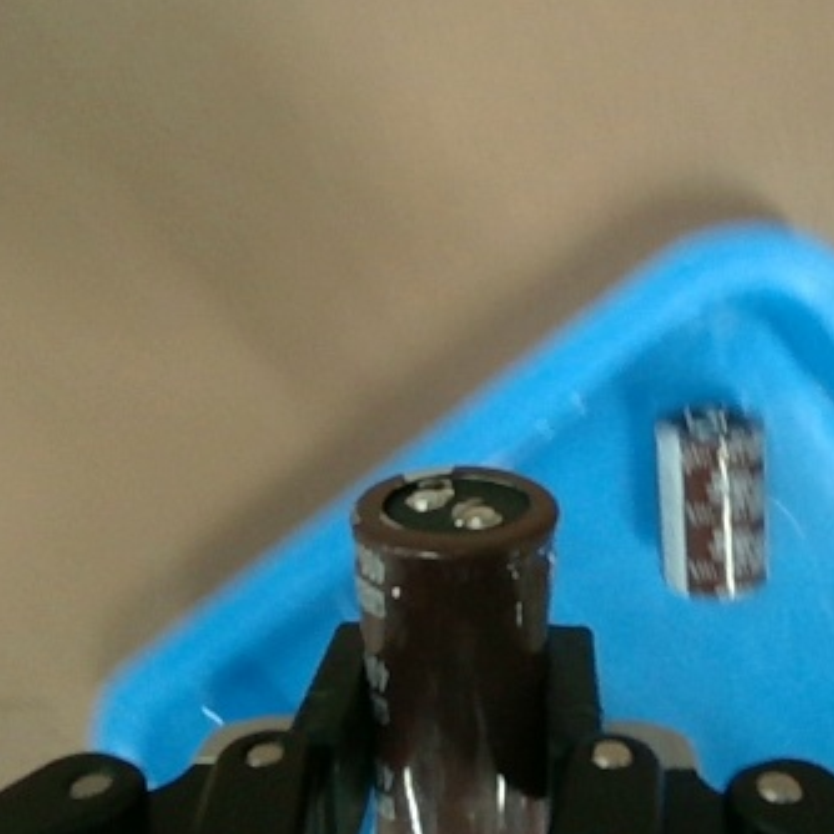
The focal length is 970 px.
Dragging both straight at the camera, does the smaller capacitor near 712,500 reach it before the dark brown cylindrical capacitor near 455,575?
no
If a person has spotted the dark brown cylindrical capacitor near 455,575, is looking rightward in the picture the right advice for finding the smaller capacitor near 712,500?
yes
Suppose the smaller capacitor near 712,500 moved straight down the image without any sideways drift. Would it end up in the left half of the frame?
no
